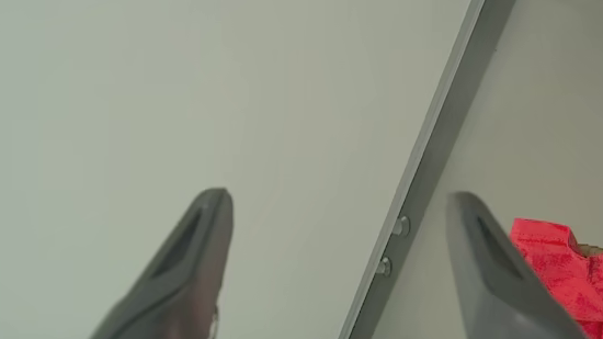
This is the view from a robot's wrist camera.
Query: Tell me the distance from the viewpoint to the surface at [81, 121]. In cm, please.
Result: 73.1 centimeters
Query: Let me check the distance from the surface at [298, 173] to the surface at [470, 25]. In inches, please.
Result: 12.9 inches
